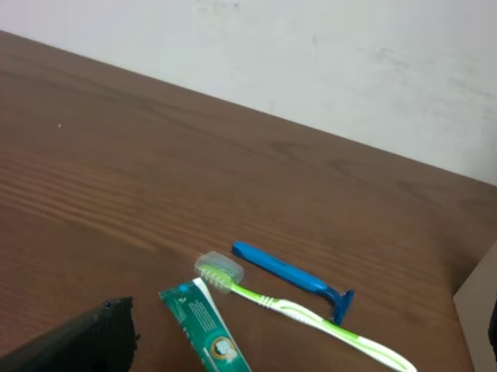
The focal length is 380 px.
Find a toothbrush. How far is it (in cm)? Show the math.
Pixel: (214, 274)
Edges: (197, 269), (415, 369)
Size in pixels = sqrt((415 - 197)^2 + (369 - 269)^2) = 240 px
Actual size ≈ 18.4 cm
Distance = focal length * actual size / size in pixels = 380 * 18.4 / 240 = 29.1 cm
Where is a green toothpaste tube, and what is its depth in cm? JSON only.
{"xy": [189, 301], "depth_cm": 26.9}
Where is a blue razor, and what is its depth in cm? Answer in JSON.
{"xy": [247, 252], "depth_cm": 32.7}
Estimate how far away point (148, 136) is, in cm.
45.3
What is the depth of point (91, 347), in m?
0.076
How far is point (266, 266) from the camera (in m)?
0.322
